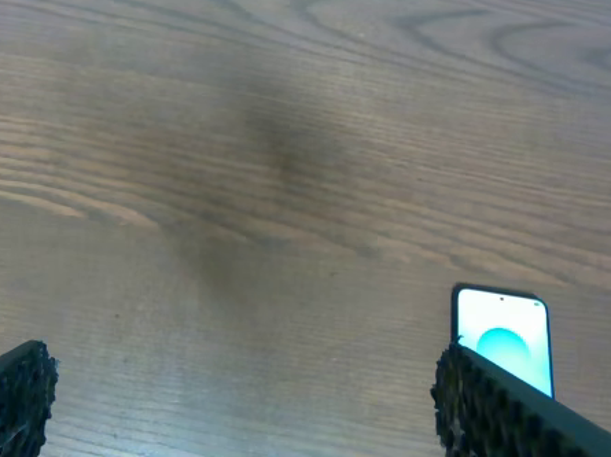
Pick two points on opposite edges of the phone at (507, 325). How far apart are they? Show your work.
Physical span ≈ 8.6 cm
Edge pixels: (452, 293), (551, 351)
Apparent span = sqrt((551 - 452)^2 + (351 - 293)^2) = 115 px
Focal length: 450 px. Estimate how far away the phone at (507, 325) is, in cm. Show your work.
Distance from the camera = focal length * physical span / apparent span = 450 * 8.6 / 115 = 33.7 cm
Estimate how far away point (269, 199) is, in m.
0.381
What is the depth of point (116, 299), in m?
0.343
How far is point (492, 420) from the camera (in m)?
0.075
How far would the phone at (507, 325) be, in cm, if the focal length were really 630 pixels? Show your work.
Distance from the camera = focal length * physical span / apparent span = 630 * 8.6 / 115 = 47.1 cm
